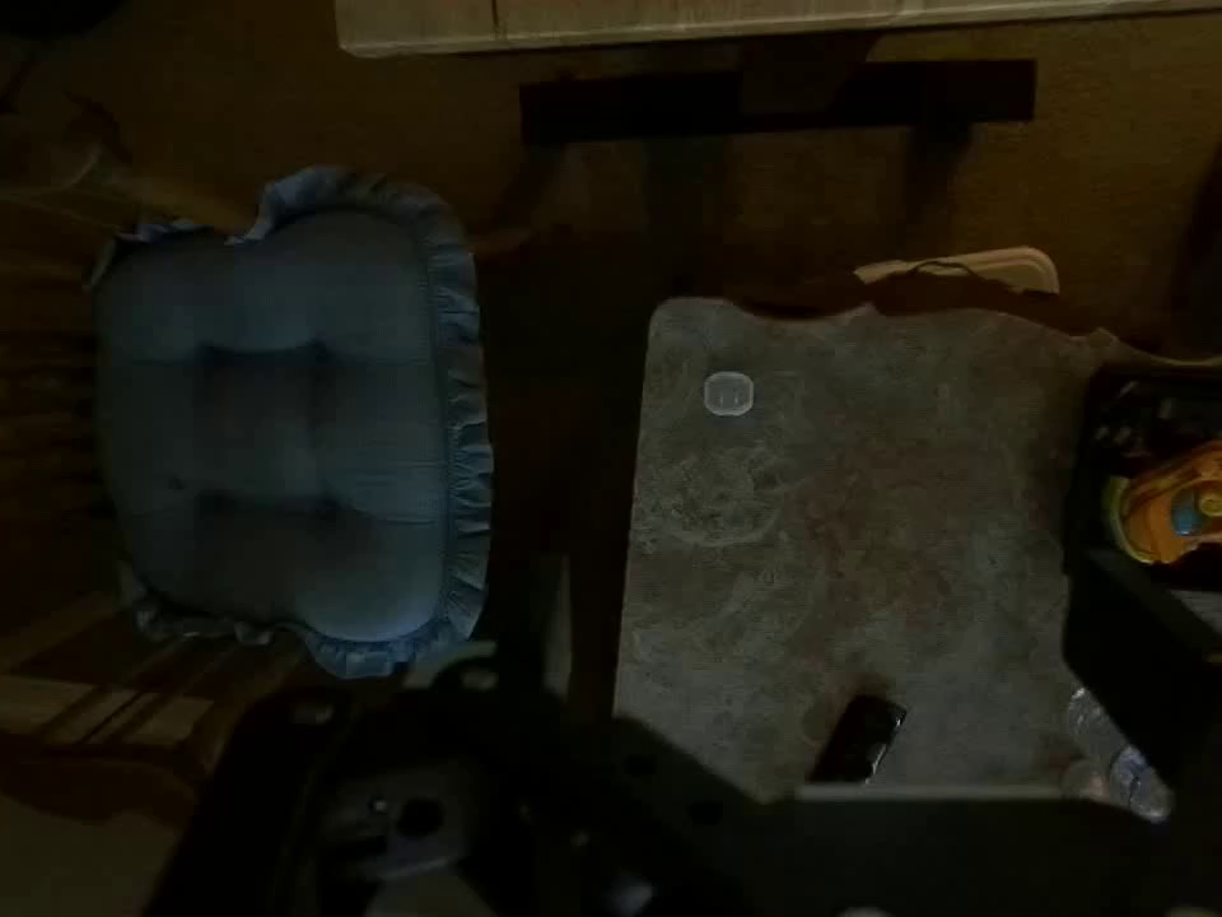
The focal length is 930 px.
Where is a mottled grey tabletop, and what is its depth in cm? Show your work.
Location: (845, 510)
Opposite edges: (629, 530), (1060, 569)
Apparent span = sqrt((1060 - 629)^2 + (569 - 530)^2) = 433 px
Real span ≈ 36.0 cm
Depth = focal length * real span / apparent span = 930 * 36.0 / 433 = 77.3 cm
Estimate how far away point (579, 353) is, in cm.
136.1
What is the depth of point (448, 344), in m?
0.896
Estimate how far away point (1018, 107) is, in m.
1.184
